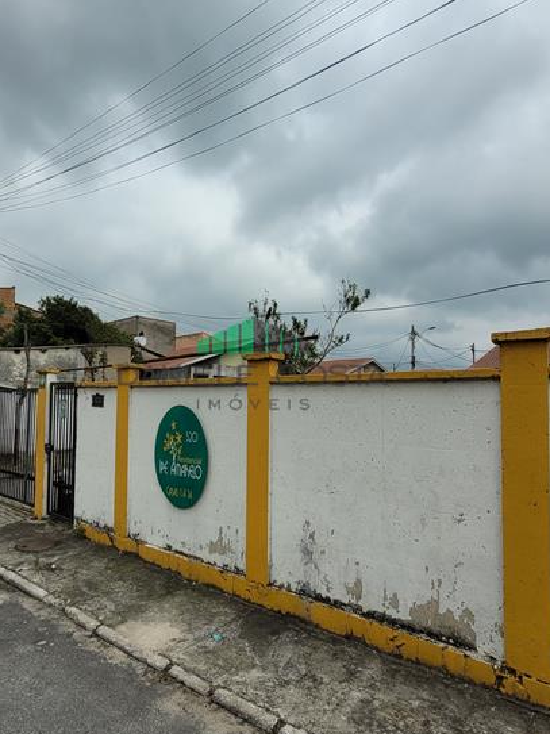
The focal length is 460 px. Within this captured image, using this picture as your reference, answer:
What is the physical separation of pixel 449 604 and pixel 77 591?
3.73 metres

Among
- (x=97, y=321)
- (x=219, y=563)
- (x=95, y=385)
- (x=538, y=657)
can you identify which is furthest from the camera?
(x=97, y=321)

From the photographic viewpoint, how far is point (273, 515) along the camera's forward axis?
4.36 metres

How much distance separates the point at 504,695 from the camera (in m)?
3.13

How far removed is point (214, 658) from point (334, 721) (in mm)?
1089

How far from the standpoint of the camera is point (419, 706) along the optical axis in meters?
3.03

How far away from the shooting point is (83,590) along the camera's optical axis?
15.8 ft

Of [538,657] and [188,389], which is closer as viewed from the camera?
[538,657]

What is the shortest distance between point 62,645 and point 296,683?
207cm

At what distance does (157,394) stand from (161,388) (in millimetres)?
119

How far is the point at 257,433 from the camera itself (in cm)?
449

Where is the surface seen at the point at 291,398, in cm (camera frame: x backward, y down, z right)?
(-431, 30, 14)

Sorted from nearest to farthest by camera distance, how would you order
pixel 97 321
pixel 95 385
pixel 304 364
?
pixel 95 385
pixel 304 364
pixel 97 321

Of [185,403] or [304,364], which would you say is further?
[304,364]

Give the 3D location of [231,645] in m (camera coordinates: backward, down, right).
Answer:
(-3.75, 2.30, -0.37)

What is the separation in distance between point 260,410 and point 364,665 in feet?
7.33

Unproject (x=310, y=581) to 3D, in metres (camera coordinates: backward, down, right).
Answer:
(-4.09, 1.93, 0.30)

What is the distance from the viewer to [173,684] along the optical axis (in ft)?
10.9

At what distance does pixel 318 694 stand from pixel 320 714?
20 centimetres

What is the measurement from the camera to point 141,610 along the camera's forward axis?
14.3 feet

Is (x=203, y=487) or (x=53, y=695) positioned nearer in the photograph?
(x=53, y=695)

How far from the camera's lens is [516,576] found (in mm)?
3096

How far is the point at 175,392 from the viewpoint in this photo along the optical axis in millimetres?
5356
